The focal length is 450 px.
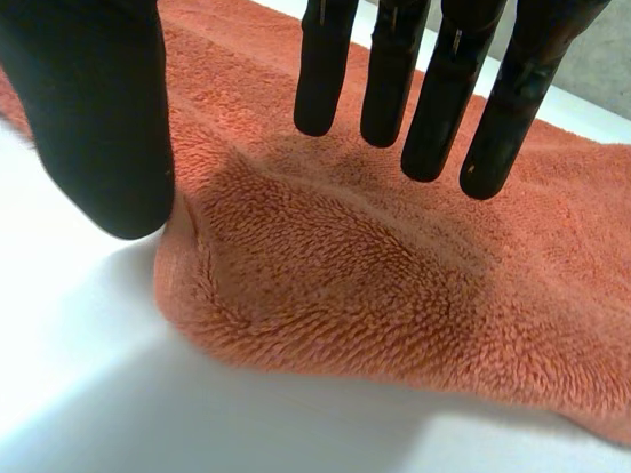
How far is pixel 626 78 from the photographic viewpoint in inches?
21.19

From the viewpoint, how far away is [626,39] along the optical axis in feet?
1.722

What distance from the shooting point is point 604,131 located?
483 millimetres

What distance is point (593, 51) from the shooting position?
0.548 metres

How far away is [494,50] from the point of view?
0.609 metres

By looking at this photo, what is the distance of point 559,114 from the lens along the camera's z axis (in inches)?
19.08

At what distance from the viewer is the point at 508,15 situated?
58.8 cm

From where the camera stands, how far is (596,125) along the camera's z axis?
1.618ft
